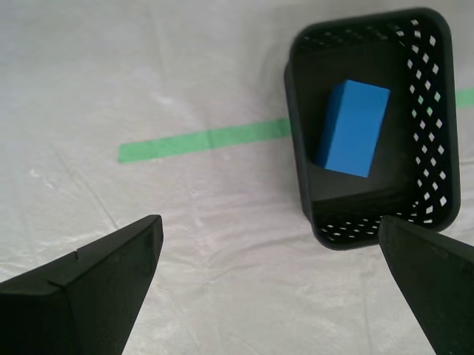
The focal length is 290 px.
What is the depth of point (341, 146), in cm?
25.9
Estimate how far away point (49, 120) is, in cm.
28.5
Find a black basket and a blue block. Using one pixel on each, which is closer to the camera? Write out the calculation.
Black basket: pixel (398, 51), depth ~ 28.9 cm
Blue block: pixel (358, 103), depth ~ 25.4 cm
Comparison: 25.4 < 28.9
Closer to the camera: blue block
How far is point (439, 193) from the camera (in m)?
0.28
